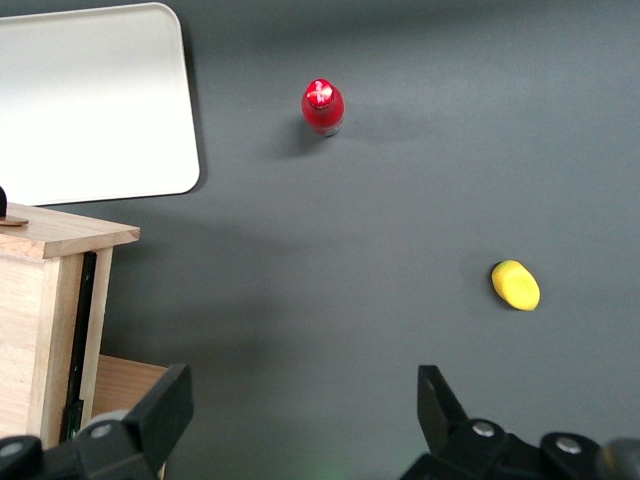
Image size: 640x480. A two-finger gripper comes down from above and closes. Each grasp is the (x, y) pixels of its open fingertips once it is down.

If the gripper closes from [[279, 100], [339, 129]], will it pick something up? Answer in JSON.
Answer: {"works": false, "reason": "slips"}

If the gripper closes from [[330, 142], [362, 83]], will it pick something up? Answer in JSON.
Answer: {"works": false, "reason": "misses"}

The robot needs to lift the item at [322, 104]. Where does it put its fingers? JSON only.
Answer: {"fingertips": [[288, 84], [352, 123]]}

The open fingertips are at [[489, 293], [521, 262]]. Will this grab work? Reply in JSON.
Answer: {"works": true}

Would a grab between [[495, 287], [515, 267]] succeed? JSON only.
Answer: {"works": false, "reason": "too_narrow"}

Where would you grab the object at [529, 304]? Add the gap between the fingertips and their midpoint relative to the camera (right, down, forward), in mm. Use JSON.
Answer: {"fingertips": [[492, 299], [529, 269]], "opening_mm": 72, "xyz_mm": [291, 68, 598]}

